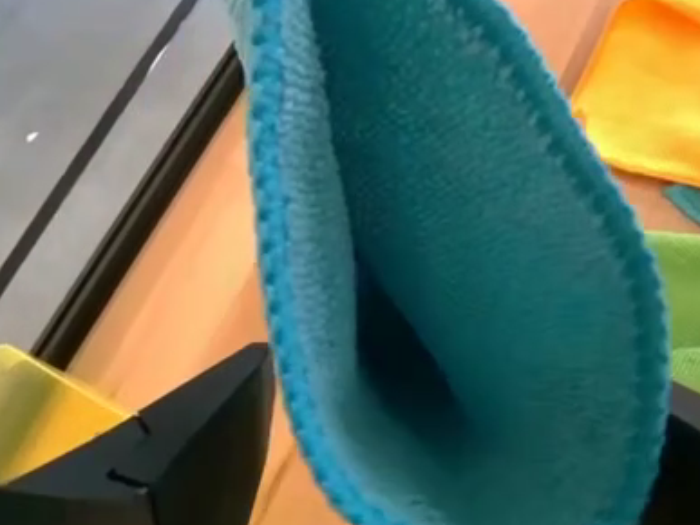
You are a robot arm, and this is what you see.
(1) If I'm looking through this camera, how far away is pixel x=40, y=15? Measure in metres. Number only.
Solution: 2.370
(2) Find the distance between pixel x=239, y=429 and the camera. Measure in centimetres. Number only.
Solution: 8.3
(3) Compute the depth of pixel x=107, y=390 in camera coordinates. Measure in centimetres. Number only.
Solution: 40.9
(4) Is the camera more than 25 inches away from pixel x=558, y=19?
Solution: nope
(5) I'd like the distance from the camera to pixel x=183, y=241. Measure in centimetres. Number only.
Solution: 44.2
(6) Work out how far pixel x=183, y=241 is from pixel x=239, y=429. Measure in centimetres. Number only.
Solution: 37.7
